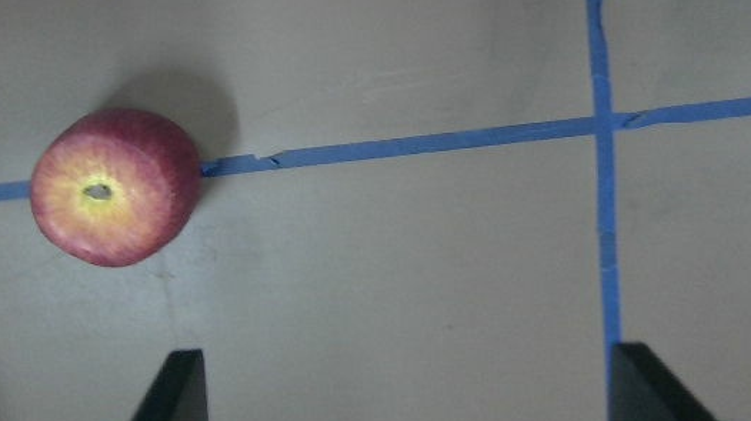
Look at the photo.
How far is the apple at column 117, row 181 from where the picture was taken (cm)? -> Its depth is about 30.0 cm.
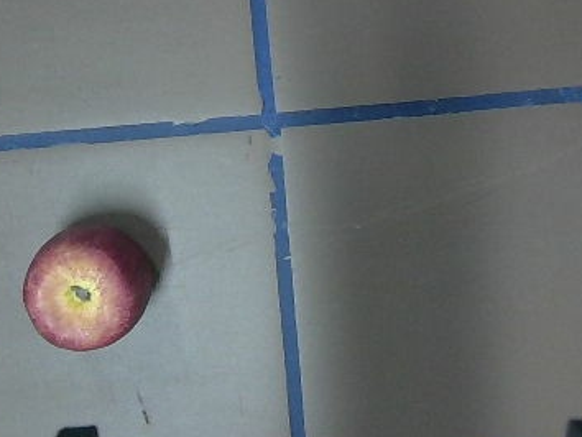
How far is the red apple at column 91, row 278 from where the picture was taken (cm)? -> Its depth is about 44.6 cm.
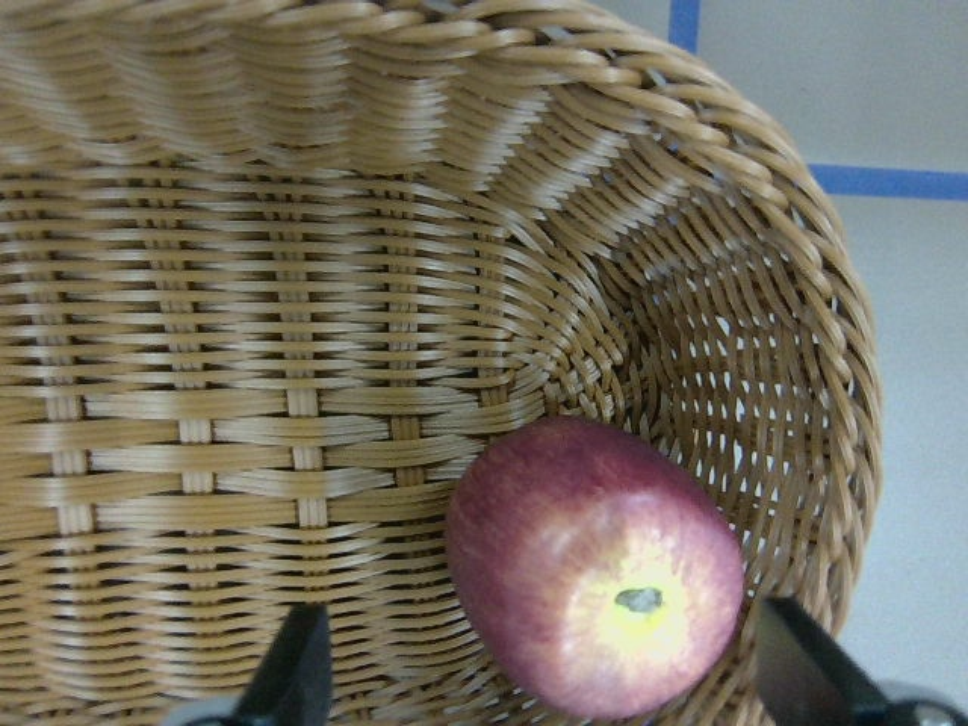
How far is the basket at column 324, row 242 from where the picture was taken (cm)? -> Its depth is about 20.2 cm.
